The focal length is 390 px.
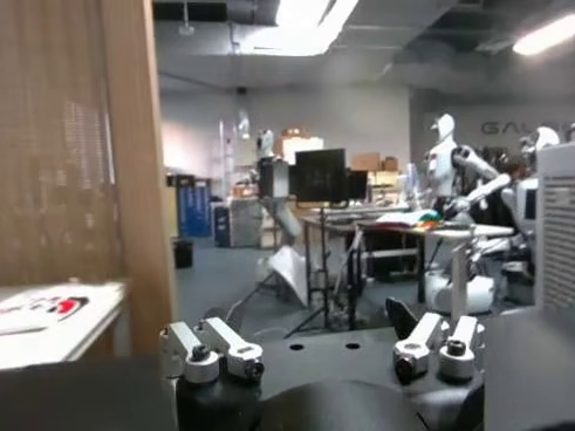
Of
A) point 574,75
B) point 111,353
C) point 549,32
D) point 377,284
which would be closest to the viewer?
point 111,353

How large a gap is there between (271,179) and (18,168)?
2089mm

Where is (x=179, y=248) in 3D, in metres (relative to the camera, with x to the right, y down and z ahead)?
(-1.429, 0.444, 5.186)

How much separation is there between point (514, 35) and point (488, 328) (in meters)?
7.670

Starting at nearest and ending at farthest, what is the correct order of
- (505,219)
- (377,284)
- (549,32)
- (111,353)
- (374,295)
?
(111,353) < (505,219) < (374,295) < (377,284) < (549,32)

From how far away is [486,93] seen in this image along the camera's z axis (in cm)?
762.9

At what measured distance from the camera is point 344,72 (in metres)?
7.364

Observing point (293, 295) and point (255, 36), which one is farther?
point (255, 36)

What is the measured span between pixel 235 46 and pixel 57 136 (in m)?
5.645

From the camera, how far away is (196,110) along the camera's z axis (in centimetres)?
756.0

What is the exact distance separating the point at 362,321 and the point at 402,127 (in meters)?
6.005

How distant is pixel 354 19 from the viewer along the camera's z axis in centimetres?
579.6

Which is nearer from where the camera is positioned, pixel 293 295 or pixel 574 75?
pixel 293 295

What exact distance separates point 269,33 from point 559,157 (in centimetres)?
583.8

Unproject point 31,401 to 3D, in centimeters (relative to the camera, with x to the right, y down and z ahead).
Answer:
(-31.3, 22.6, 47.7)

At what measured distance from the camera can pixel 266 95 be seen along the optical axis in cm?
761.9

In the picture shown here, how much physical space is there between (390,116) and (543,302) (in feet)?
22.646

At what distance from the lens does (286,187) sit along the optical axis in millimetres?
3198

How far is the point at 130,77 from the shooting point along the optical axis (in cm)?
106.6

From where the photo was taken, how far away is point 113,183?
1.322m

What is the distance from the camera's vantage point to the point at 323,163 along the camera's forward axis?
2349 millimetres

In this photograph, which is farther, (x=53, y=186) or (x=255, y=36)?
(x=255, y=36)

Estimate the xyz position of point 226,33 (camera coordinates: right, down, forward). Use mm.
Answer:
(-978, -2942, 6252)
